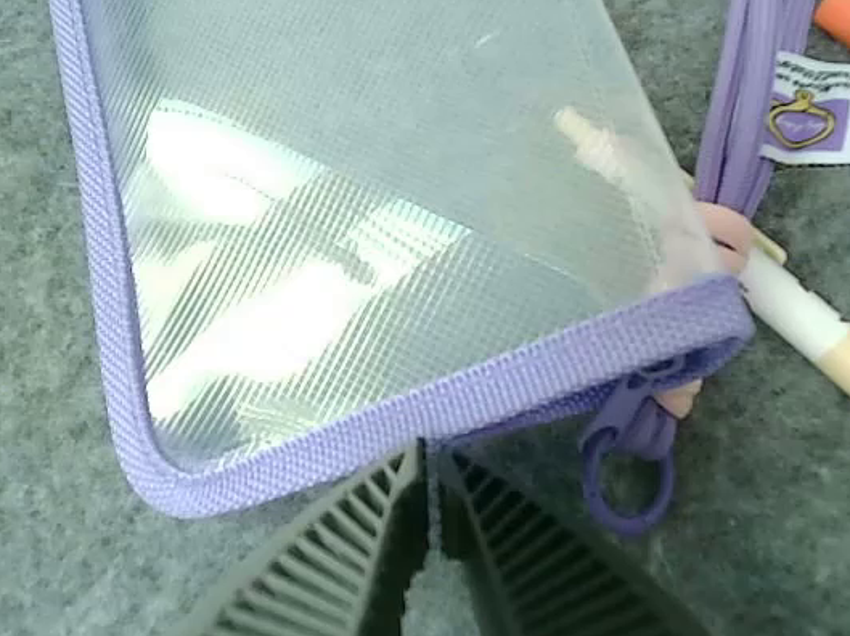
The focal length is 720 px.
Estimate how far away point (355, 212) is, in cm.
16.6
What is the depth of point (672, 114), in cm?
16.9
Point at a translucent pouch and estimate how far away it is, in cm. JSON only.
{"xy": [360, 246], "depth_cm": 16.3}
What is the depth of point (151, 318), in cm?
16.8
